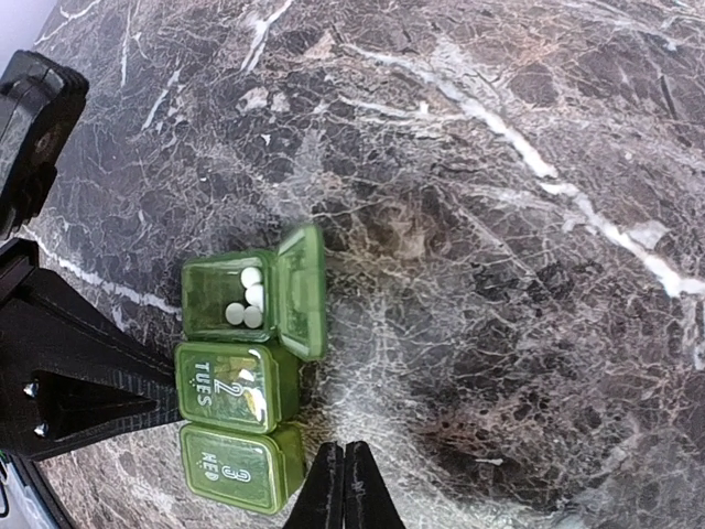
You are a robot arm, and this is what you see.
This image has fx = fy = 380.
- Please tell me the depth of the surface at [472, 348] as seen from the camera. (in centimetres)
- I'd say 11 cm.
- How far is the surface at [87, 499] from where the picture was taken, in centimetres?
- Looks like 19 cm.
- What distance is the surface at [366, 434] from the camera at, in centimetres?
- Estimated at 12 cm.
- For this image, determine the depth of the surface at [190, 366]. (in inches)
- The surface at [190, 366] sits about 5 in away.
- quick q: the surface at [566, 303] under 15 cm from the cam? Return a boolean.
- true
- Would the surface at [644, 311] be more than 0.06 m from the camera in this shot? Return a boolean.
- true
